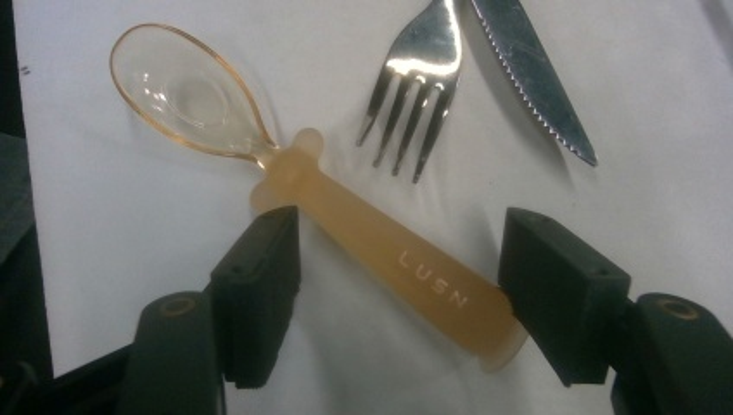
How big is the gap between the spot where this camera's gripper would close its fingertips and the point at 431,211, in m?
0.012

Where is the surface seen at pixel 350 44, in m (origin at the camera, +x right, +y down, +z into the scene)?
(-0.005, -0.054, 0.123)

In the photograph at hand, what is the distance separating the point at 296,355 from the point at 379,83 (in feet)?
0.278

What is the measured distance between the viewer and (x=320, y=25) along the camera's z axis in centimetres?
12.4

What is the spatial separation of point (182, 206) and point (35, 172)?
0.045 m

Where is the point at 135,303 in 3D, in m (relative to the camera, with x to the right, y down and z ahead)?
(-0.065, 0.027, 0.105)

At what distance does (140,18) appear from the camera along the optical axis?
0.398 ft

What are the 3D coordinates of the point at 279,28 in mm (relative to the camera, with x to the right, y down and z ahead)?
(-28, -59, 123)

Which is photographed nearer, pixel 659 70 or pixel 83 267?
pixel 83 267

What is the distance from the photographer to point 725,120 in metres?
0.123

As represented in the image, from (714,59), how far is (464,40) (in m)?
0.086

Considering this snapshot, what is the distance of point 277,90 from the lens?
0.119 m

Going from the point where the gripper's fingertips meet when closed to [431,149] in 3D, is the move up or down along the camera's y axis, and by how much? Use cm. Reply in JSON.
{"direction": "up", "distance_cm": 2.5}

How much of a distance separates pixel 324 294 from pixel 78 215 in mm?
75

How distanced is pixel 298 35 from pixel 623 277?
0.367 ft

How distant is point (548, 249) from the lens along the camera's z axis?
0.073 meters

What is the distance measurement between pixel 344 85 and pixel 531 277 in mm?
80

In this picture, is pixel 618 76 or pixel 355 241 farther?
pixel 618 76

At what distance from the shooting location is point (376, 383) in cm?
10.4

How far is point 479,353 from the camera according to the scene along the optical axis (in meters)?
0.094

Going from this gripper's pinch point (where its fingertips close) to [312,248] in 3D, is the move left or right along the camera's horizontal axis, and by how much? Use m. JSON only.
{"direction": "left", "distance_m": 0.025}

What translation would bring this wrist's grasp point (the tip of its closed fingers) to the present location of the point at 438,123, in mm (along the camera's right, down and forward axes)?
(14, -33, 5)

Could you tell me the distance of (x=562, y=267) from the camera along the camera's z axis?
0.068 meters

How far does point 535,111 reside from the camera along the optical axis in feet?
0.372
